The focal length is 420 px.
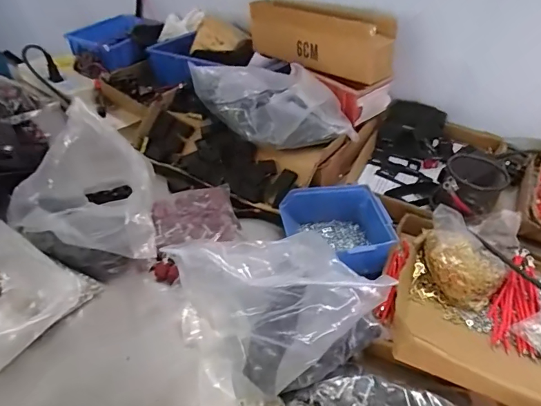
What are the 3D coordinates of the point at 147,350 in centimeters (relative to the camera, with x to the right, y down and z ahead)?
(-13.4, 16.2, 47.0)

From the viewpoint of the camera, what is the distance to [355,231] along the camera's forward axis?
61.4cm

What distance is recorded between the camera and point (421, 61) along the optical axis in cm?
97.9

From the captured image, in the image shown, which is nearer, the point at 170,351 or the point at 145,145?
the point at 170,351

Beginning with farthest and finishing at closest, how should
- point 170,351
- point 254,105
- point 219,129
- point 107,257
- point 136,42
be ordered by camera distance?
point 136,42, point 219,129, point 254,105, point 107,257, point 170,351

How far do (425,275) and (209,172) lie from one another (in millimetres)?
364

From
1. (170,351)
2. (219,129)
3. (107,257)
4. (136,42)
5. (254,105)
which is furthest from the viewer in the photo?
(136,42)

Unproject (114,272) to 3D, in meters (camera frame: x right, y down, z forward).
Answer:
(-0.193, 0.087, 0.539)

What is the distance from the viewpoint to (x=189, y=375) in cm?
44.4

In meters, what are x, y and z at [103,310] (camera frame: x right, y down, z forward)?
(-0.198, 0.129, 0.518)

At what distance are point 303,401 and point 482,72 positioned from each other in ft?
2.948

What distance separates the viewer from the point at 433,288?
1.707 ft

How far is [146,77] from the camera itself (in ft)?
3.147

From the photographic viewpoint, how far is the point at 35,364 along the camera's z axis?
472 millimetres

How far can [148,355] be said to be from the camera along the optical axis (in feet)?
1.529

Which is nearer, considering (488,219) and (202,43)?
(488,219)

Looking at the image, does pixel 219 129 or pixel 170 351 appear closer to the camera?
pixel 170 351

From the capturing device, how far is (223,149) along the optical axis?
0.681 metres

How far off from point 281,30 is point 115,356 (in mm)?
625

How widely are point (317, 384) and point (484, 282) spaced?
241mm

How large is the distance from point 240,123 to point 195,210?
0.544 feet

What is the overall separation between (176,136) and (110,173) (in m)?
0.198

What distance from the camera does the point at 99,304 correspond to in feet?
1.710
